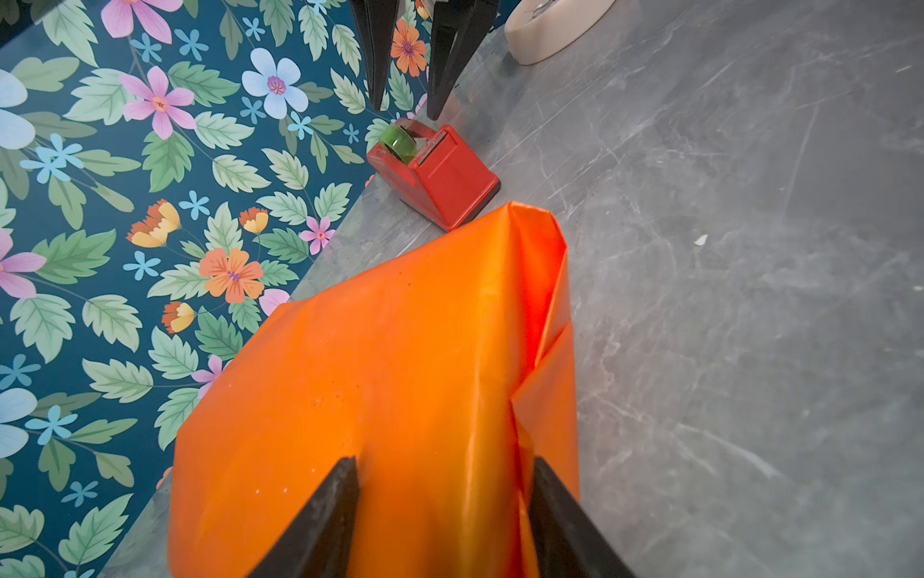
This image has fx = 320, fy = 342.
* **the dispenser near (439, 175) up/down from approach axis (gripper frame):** Up: 5 cm.
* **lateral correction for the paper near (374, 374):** Left.
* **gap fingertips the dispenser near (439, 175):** 21 cm.
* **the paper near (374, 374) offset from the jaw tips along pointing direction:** 3 cm.
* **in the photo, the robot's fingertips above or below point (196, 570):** Above.
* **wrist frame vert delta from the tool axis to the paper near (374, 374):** Up: 1 cm.
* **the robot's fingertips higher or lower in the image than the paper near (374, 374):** Lower.
